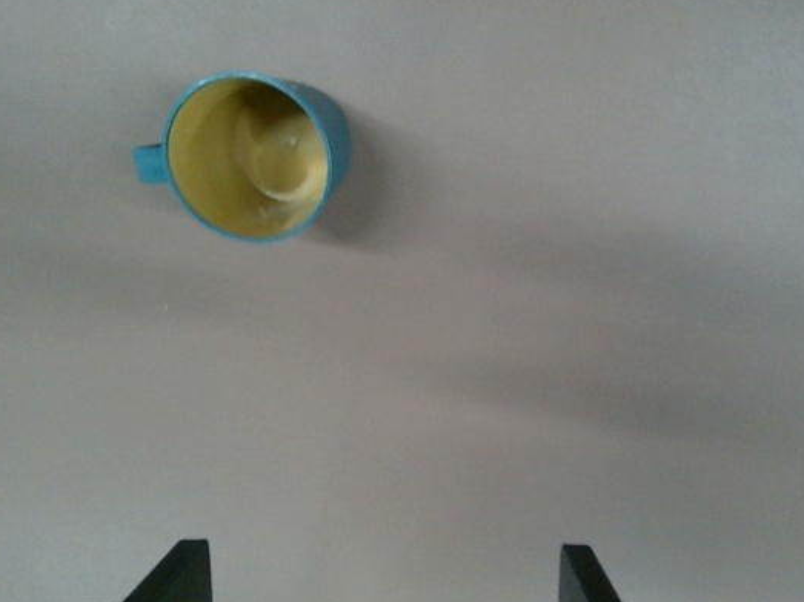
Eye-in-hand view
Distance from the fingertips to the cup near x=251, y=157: 0.295m.
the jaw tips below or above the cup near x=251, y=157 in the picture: Below.
